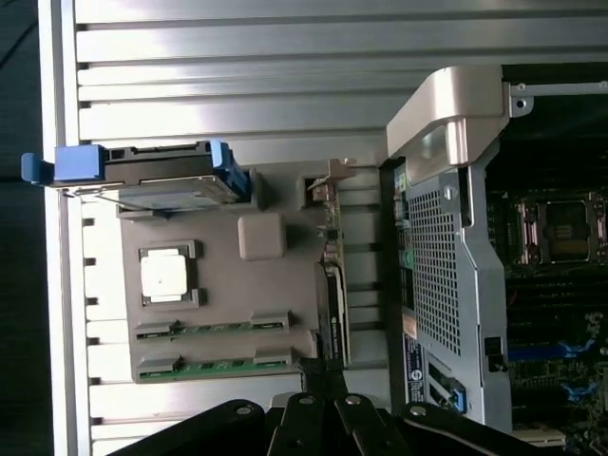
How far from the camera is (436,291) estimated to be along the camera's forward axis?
27.5cm

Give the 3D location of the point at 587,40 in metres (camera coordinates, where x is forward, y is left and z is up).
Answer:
(0.391, -0.300, 0.203)

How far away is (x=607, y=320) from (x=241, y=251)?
37.5 centimetres

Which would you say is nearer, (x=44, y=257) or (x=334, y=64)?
(x=334, y=64)

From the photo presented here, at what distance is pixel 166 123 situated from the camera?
0.38 meters

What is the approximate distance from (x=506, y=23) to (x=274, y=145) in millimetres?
279

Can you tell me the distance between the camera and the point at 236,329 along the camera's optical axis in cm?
36.4

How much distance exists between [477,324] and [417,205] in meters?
0.12

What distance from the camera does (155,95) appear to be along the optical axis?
0.38 m

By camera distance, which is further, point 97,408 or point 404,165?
point 97,408

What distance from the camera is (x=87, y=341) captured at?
0.37 meters

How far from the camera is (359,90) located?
0.39 metres

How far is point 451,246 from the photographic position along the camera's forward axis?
0.24 m

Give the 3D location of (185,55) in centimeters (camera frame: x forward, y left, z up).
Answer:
(38.3, 12.1, 18.3)

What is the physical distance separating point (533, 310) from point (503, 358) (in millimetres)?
189

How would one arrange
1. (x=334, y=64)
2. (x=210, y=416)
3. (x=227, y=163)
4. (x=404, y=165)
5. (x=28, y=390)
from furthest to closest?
1. (x=28, y=390)
2. (x=334, y=64)
3. (x=404, y=165)
4. (x=227, y=163)
5. (x=210, y=416)

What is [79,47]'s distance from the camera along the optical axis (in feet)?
1.25

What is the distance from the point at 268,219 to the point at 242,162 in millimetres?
164

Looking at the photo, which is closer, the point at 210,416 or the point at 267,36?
the point at 210,416

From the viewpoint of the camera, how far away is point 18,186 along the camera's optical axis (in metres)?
1.23

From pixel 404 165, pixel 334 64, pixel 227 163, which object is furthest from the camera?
pixel 334 64

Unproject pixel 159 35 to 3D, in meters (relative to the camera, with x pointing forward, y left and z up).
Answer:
(0.383, 0.149, 0.204)

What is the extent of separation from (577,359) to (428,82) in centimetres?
32.3
